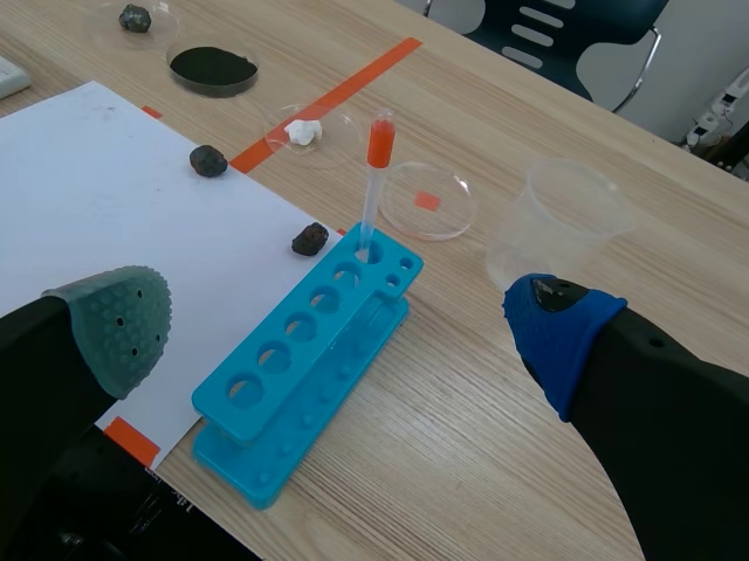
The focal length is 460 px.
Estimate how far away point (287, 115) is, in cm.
44.8
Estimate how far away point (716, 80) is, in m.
1.58
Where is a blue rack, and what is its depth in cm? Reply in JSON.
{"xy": [276, 390], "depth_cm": 22.5}
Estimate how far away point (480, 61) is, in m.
0.58
